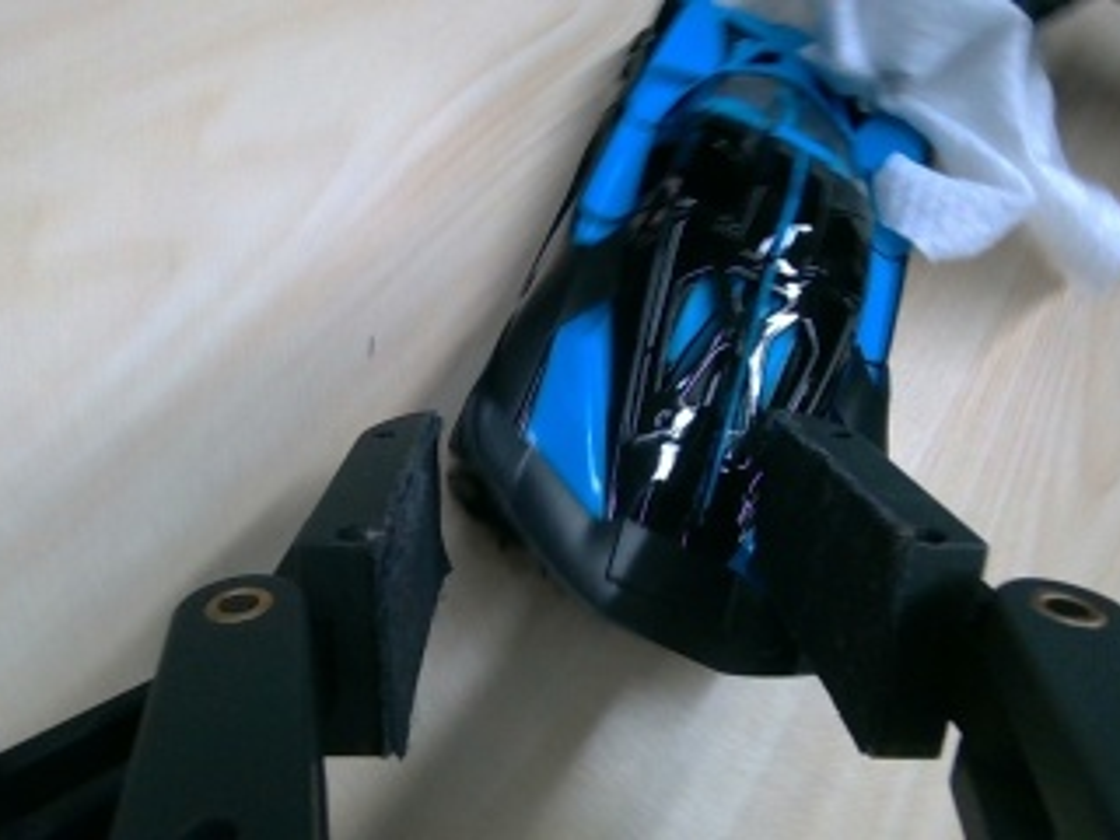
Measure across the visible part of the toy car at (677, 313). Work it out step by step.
True size ~ 5.3 cm
Edge pixels: (545, 253), (883, 407)
Apparent size = sqrt((883 - 545)**2 + (407 - 253)**2) = 371 px
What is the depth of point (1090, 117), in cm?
22.8
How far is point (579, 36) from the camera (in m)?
0.18
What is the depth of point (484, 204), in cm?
15.2
